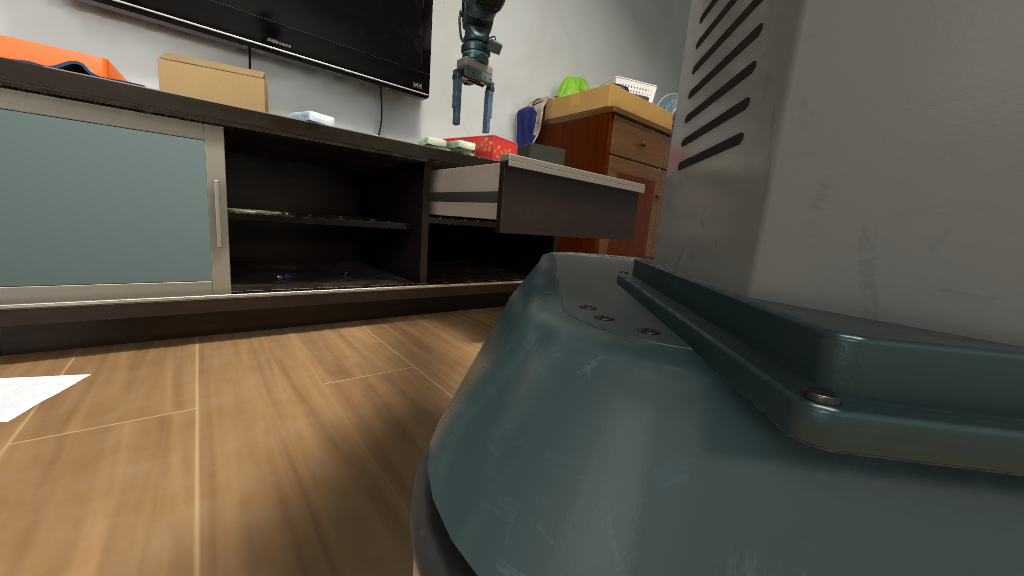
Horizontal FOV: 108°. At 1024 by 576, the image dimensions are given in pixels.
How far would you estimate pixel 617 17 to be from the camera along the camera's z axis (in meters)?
2.19

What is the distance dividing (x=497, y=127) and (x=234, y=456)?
67.07 inches

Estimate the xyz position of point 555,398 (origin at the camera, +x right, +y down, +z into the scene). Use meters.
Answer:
(0.014, 0.037, 0.125)

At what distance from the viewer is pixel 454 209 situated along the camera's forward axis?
0.97 metres

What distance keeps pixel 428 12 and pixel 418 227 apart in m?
0.91

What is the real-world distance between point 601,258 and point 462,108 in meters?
1.47

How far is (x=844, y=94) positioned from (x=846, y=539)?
110 mm

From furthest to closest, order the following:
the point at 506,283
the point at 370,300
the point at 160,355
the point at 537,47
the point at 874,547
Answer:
the point at 537,47 → the point at 506,283 → the point at 370,300 → the point at 160,355 → the point at 874,547

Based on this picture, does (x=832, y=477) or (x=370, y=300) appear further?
(x=370, y=300)

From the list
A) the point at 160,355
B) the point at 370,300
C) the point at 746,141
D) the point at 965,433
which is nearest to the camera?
the point at 965,433

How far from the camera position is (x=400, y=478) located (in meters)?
0.43

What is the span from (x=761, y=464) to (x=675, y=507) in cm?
2.6

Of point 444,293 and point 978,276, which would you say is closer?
point 978,276

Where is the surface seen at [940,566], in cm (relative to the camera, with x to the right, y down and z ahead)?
(10.1, 6.6, 8.9)

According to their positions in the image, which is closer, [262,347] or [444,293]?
[262,347]

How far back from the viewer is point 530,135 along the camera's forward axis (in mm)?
1761

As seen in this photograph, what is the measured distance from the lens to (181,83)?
1.02 m

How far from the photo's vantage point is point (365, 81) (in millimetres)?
1318

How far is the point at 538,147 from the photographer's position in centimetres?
123.7

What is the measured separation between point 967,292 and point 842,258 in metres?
0.02

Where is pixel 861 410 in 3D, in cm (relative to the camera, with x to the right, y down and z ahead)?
(6.3, 2.2, 6.8)

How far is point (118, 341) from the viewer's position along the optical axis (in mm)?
735

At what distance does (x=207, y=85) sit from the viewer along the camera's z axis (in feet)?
3.42
